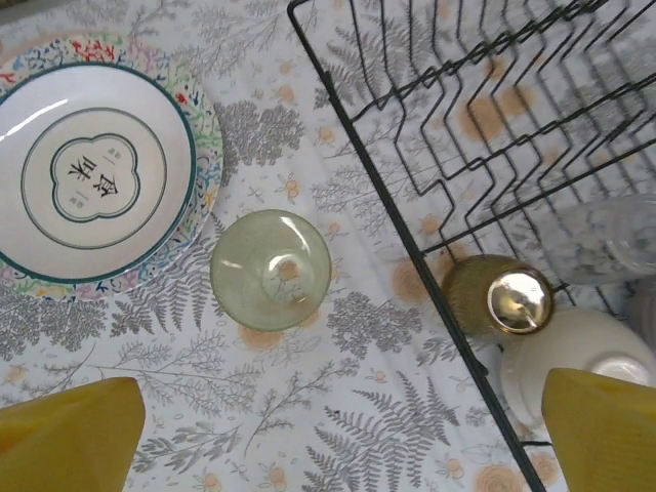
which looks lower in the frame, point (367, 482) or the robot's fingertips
point (367, 482)
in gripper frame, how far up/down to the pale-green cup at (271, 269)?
5.4 centimeters down
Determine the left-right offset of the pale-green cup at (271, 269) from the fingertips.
4.1 centimeters to the left
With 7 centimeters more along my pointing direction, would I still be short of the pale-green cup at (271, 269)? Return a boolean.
true
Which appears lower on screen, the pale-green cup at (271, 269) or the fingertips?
the fingertips
